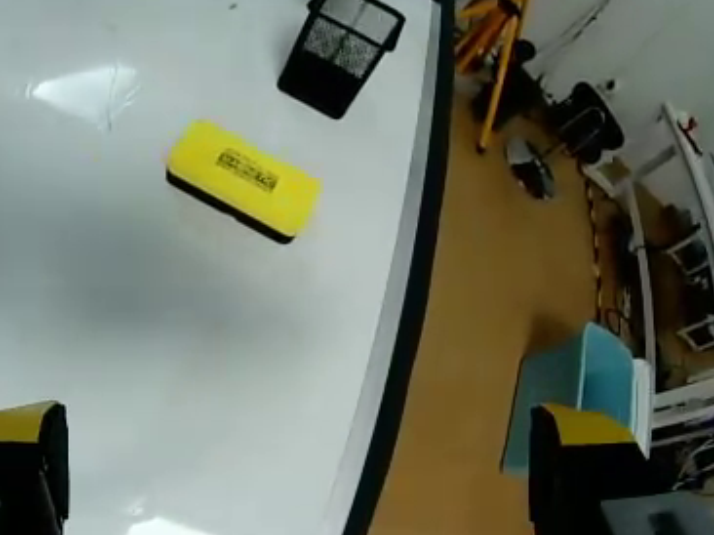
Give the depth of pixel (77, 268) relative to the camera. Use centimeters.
22.5 centimeters
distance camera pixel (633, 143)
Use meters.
2.531 meters
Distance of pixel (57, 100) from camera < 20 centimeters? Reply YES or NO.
NO
